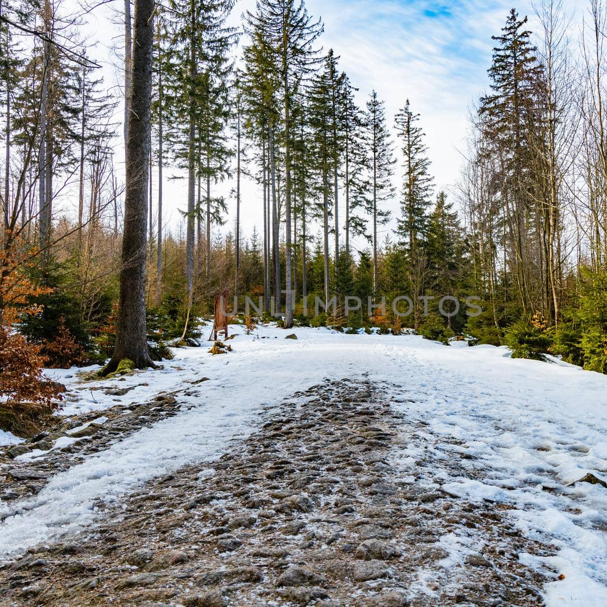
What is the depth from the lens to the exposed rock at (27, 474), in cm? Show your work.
Opposite edges: (7, 475), (46, 475)
Real size across the view ≈ 28.7 cm
Apparent size = 46 - 7 = 39 px
Focal length ≈ 400 px
Distance = focal length * real size / apparent size = 400 * 28.7 / 39 = 294.4 cm
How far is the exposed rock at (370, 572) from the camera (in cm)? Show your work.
Opposite edges: (352, 576), (388, 570)
Real size across the view ≈ 15.7 cm
Apparent size = sqrt((388 - 352)^2 + (576 - 570)^2) = 36 px
Distance = focal length * real size / apparent size = 400 * 15.7 / 36 = 174.4 cm
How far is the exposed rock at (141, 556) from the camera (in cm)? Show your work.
Opposite edges: (128, 563), (152, 551)
Real size across the view ≈ 12.6 cm
Apparent size = sqrt((152 - 128)^2 + (563 - 551)^2) = 27 px
Distance = focal length * real size / apparent size = 400 * 12.6 / 27 = 186.7 cm
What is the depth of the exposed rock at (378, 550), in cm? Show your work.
Opposite edges: (356, 552), (399, 551)
Real size across the view ≈ 20.0 cm
Apparent size = sqrt((399 - 356)^2 + (552 - 551)^2) = 43 px
Distance = focal length * real size / apparent size = 400 * 20.0 / 43 = 186.0 cm
